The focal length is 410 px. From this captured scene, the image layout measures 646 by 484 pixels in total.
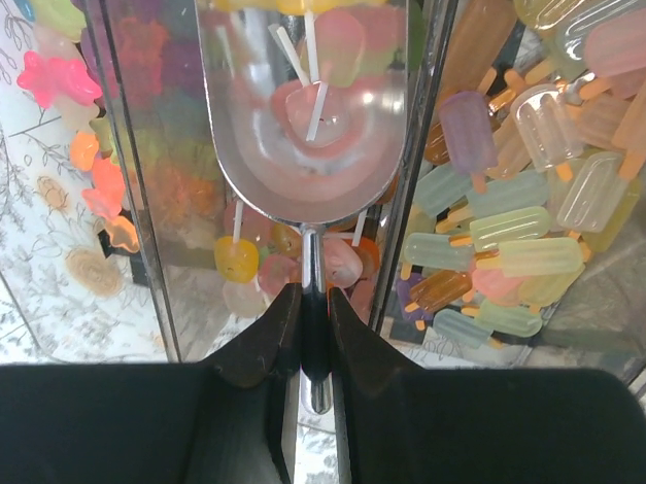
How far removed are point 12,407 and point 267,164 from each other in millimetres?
100

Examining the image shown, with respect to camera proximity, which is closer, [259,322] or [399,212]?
[259,322]

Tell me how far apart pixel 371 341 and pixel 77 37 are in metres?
0.159

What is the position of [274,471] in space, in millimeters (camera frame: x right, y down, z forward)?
(-9, 41, 71)

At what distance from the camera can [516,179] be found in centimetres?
14.1

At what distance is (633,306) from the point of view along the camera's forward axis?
0.567 ft

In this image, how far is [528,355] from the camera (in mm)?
202

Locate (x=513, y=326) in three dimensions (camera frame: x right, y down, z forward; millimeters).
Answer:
(91, 40, 192)

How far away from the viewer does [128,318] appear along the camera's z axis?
270 millimetres

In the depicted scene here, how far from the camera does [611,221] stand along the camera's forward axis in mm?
143

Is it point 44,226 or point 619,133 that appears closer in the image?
point 619,133

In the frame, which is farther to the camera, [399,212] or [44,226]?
[44,226]

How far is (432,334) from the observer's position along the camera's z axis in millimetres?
209

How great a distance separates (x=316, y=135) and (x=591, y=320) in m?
0.153

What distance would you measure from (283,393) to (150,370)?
4.9cm

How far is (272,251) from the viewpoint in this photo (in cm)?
18.4

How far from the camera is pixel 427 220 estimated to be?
16.4cm
